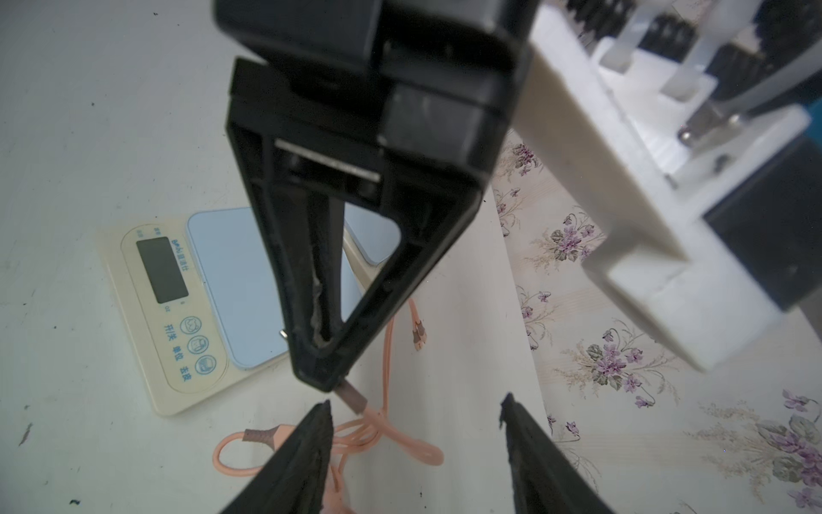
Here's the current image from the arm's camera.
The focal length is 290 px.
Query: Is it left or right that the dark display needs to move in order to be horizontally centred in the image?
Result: Right.
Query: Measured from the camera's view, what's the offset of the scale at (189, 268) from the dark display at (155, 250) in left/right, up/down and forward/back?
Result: 0.018 metres right, 0.013 metres down and 0.010 metres forward.
